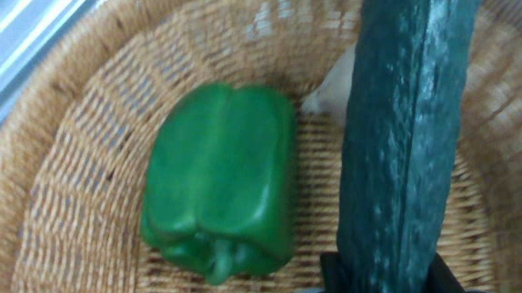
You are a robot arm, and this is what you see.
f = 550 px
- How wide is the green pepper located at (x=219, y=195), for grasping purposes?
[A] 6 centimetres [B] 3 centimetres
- A
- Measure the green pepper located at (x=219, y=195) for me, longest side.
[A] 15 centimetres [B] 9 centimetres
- B
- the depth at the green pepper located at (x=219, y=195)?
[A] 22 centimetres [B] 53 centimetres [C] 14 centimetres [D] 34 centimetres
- A
